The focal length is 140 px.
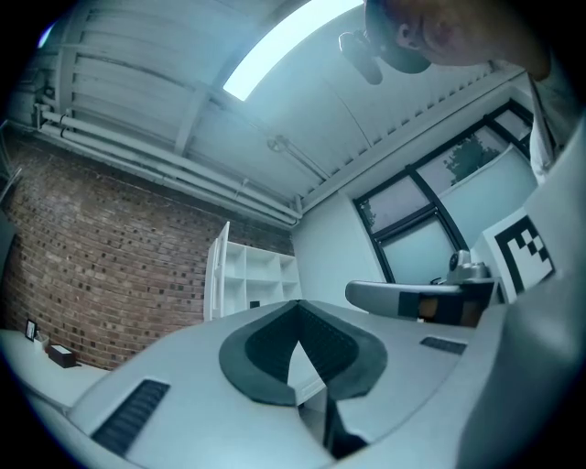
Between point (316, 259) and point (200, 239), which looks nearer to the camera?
point (200, 239)

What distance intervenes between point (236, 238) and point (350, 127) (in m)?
1.89

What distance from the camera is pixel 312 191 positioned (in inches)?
82.99

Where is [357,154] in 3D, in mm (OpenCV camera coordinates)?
(845, -1065, 1630)

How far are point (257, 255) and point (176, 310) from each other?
953 mm

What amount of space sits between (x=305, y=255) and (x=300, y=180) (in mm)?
1099

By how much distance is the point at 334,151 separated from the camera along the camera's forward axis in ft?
5.19

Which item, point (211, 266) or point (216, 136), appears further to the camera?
point (216, 136)

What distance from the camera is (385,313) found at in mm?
91

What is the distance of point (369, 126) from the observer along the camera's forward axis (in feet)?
4.24

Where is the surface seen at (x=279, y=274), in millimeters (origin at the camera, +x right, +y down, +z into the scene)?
(-163, 444, 1445)

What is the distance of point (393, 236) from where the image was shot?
1.48 meters

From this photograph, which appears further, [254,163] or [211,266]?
[254,163]

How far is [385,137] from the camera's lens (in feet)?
4.53

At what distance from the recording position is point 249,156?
1495 millimetres

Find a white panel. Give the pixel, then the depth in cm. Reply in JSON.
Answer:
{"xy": [220, 275], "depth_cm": 78.2}

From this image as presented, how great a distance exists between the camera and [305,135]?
1369 mm

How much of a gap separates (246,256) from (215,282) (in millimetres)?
568
